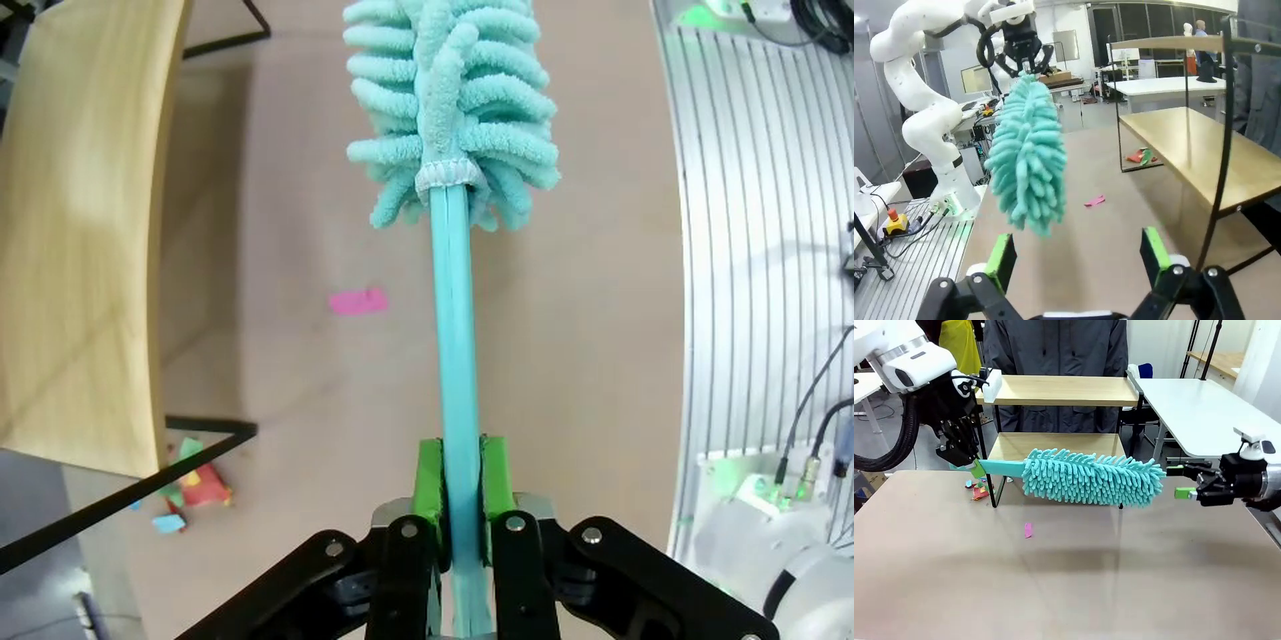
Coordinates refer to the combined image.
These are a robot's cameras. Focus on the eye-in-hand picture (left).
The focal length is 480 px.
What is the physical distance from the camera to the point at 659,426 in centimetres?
40.5

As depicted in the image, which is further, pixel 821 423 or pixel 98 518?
pixel 821 423

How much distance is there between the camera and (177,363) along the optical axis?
1.427ft

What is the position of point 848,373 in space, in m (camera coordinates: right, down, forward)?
(0.598, 0.064, 0.511)

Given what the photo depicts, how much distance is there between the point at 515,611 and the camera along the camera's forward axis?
0.246 ft

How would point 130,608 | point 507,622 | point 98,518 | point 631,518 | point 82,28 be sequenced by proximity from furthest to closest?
point 130,608, point 631,518, point 82,28, point 98,518, point 507,622

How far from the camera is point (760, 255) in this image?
0.526 m

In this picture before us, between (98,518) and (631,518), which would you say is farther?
(631,518)

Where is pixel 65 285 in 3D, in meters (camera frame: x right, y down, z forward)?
(-0.258, -0.030, 0.270)

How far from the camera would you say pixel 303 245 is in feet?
1.384

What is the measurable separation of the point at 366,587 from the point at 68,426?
0.304m

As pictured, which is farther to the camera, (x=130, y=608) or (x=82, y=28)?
(x=130, y=608)

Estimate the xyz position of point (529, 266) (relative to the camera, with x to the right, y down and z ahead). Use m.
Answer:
(0.084, -0.053, 0.409)

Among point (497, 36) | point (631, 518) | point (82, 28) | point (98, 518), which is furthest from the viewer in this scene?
point (631, 518)

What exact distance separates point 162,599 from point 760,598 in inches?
26.48

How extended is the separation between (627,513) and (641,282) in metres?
0.215

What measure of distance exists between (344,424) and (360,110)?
290 mm

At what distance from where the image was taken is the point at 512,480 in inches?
16.32

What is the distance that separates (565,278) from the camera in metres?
0.408

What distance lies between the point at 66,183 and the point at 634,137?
1.564ft

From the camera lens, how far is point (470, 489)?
0.123 meters

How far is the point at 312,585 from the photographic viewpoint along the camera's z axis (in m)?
0.089

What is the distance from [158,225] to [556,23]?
401 mm
